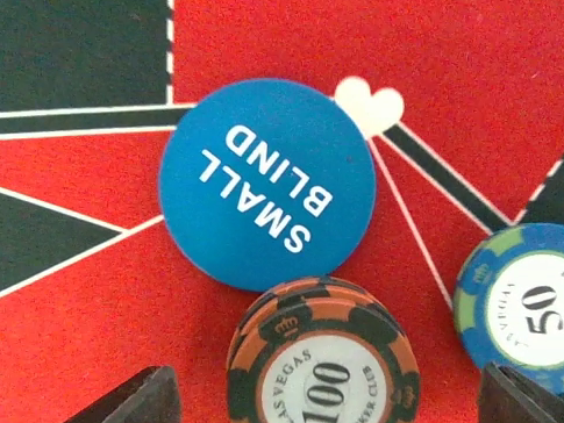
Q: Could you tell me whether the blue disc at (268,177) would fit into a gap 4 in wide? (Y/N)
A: Y.
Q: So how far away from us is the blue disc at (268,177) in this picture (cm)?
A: 10.2 cm.
